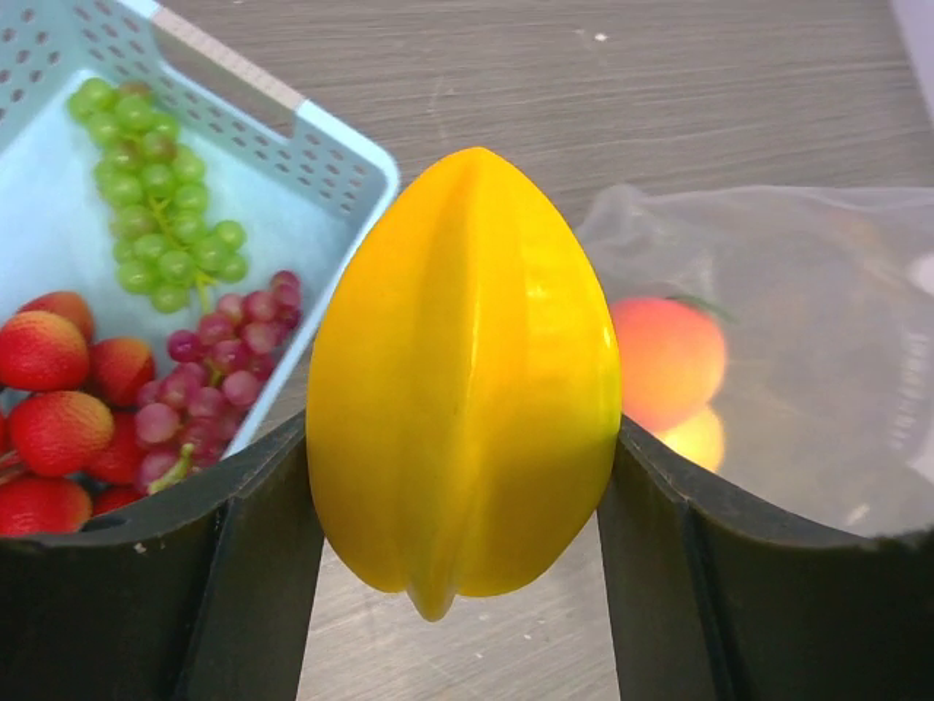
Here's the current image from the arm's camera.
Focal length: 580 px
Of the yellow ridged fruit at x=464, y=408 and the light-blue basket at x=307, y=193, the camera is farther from the light-blue basket.
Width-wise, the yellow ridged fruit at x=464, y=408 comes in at 6 centimeters.
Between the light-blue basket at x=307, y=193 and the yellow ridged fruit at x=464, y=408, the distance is 31 centimeters.
